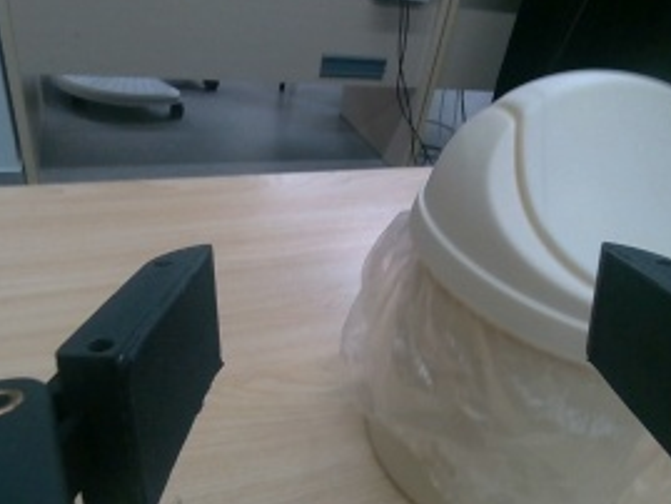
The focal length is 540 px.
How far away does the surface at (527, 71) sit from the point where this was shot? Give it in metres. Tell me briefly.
Maybe 1.636 meters.
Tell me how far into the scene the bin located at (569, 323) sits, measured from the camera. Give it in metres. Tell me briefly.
0.170 meters, roughly.
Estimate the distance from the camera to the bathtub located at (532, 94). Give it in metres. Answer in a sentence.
I can't tell, because I don't see any bathtub.
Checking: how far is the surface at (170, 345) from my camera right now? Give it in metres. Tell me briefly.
Somewhere near 0.076 meters.
